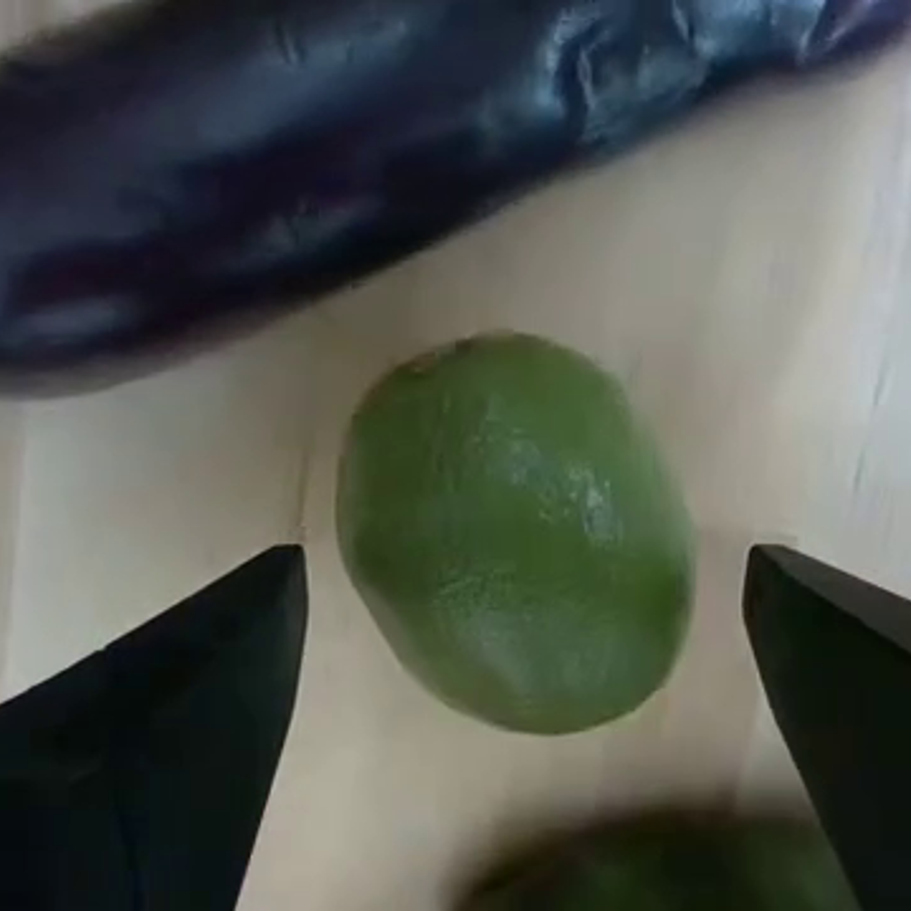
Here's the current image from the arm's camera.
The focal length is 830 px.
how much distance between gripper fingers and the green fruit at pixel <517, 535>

approximately 1.4 cm

